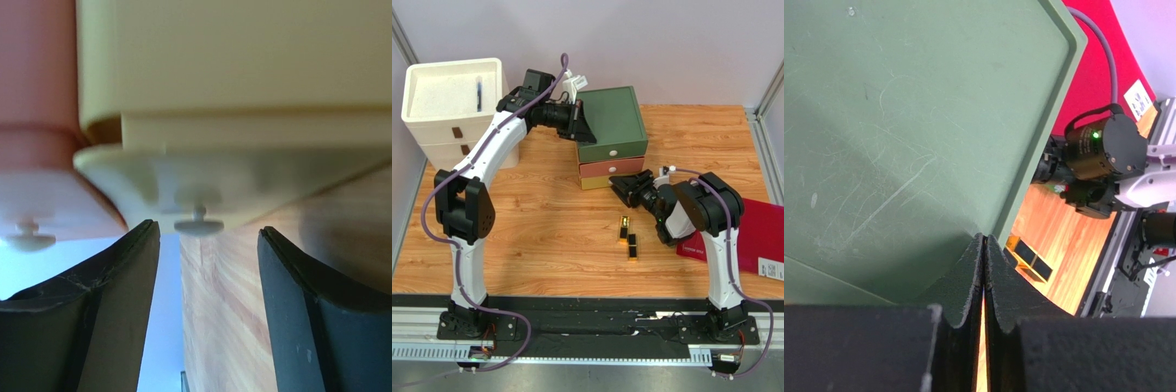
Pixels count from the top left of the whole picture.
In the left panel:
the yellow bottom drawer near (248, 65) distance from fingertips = 91 millimeters
